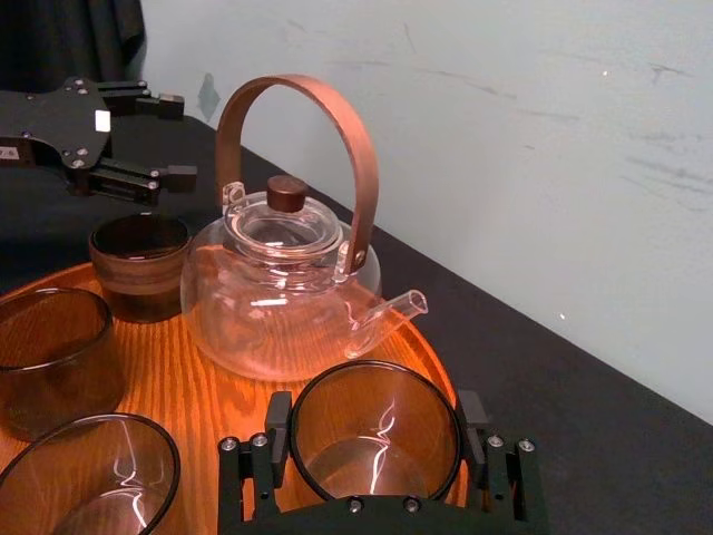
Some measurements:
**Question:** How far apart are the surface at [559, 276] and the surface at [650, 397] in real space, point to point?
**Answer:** Around 117 millimeters.

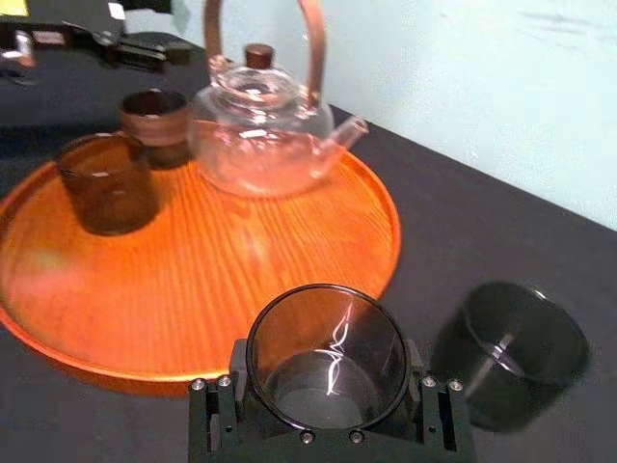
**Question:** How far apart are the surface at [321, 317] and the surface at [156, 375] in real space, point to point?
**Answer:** Around 96 millimeters.

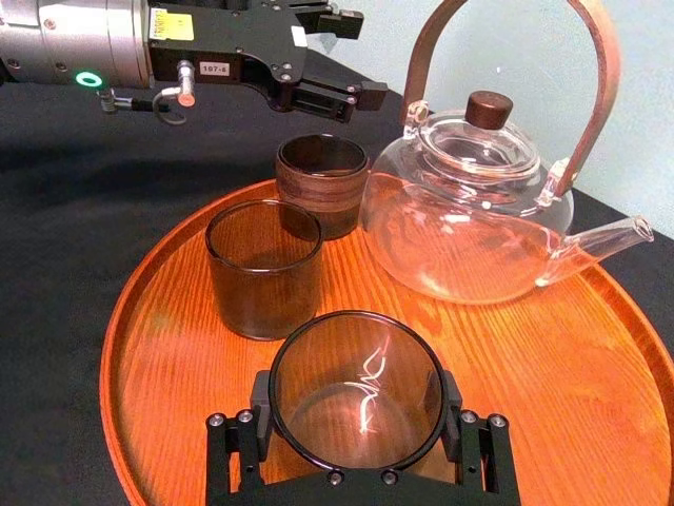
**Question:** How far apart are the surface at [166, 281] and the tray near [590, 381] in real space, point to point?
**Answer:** Around 274 millimeters.

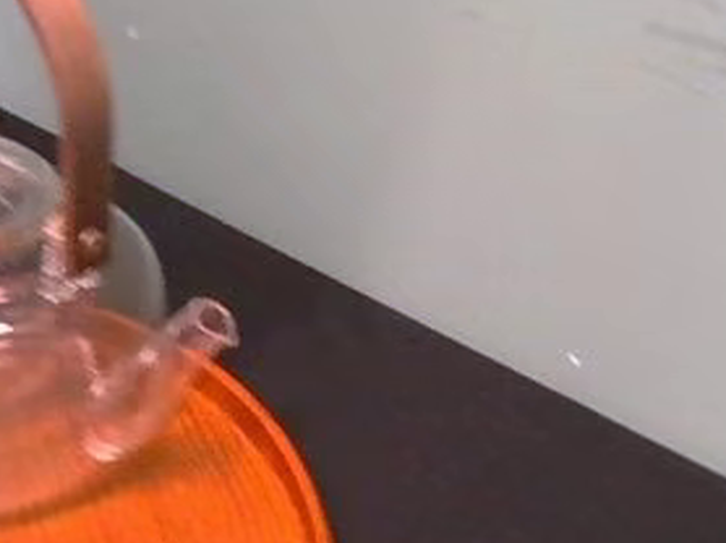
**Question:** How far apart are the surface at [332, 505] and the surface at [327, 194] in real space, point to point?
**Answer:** Around 196 millimeters.

